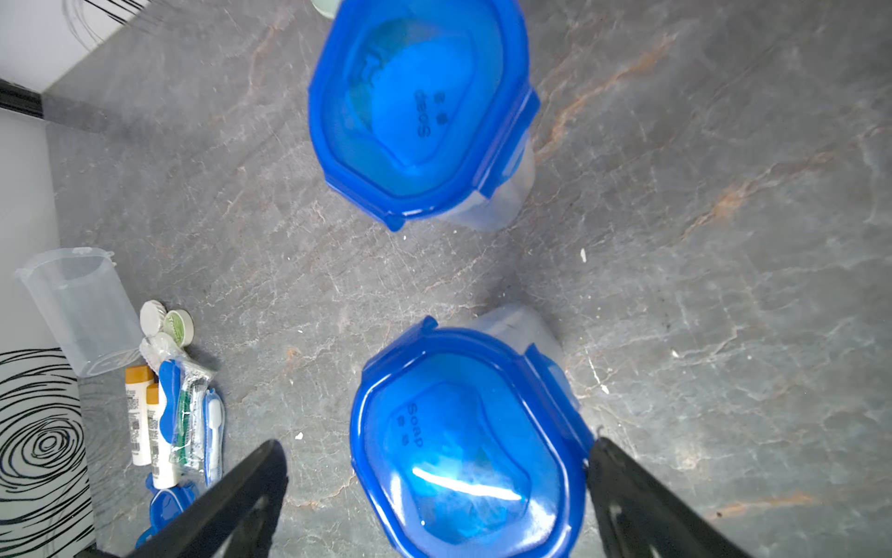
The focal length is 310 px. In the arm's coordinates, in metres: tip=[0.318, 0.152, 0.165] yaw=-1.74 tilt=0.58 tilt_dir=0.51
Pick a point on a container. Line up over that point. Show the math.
Container: pixel (472, 438)
Going straight down, the gripper lands at: (451, 437)
Gap right in the image ≈ 0.007 m
Gap up in the image ≈ 0.001 m
Image right, in the arm's axes = (cos(yaw), sin(yaw)) = (cos(-1.74), sin(-1.74)) = (-0.168, -0.986)
Image up, in the arm's axes = (-sin(yaw), cos(yaw)) = (0.986, -0.168)
Move = gap right × image right + gap up × image up = 0.007 × (-0.168, -0.986) + 0.001 × (0.986, -0.168) = (0.000, -0.007) m
New position = tip + move = (0.318, 0.152) + (0.000, -0.007) = (0.318, 0.145) m
Distance to move = √(0.000² + (-0.007)²) = 0.007 m
Lined up before moving (within 0.02 m)? 0.007 < 0.02, so yes
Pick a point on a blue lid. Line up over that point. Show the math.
Blue lid: pixel (425, 101)
Going straight down, the gripper lands at: (451, 437)
Gap right in the image ≈ -0.010 m
Gap up in the image ≈ 0.107 m
Image right, in the arm's axes = (cos(yaw), sin(yaw)) = (cos(-1.74), sin(-1.74)) = (-0.168, -0.986)
Image up, in the arm's axes = (-sin(yaw), cos(yaw)) = (0.986, -0.168)
Move = gap right × image right + gap up × image up = -0.010 × (-0.168, -0.986) + 0.107 × (0.986, -0.168) = (0.107, -0.008) m
New position = tip + move = (0.318, 0.152) + (0.107, -0.008) = (0.425, 0.144) m
Distance to move = √(0.107² + (-0.008)²) = 0.107 m
Lined up before moving (within 0.02 m)? 0.107 ≥ 0.02, so no
